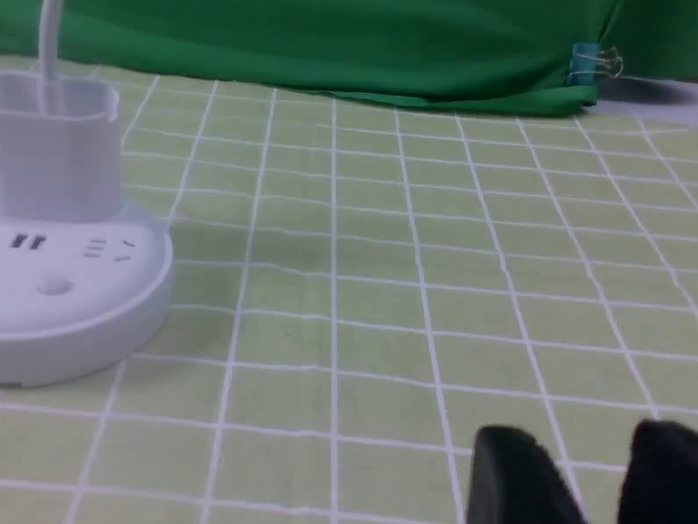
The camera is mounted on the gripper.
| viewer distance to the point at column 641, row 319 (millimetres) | 442 |
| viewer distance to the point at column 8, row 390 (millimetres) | 325 |
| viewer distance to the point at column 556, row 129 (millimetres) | 652 |
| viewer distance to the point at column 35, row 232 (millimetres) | 374 |
